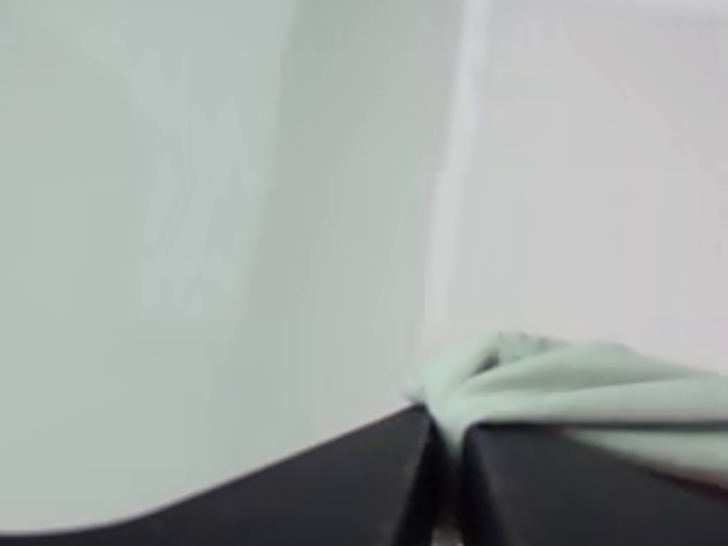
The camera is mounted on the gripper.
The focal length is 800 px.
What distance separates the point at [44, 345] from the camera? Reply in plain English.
From the lens, the point at [44, 345] is about 0.595 metres away.
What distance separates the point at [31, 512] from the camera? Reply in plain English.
From the lens, the point at [31, 512] is about 0.570 metres away.
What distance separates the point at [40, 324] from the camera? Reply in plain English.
From the lens, the point at [40, 324] is about 0.600 metres away.
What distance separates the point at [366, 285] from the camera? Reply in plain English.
From the lens, the point at [366, 285] is about 0.558 metres away.
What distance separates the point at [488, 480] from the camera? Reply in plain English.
From the lens, the point at [488, 480] is about 0.069 metres away.
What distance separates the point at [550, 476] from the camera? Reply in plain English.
From the lens, the point at [550, 476] is about 0.071 metres away.
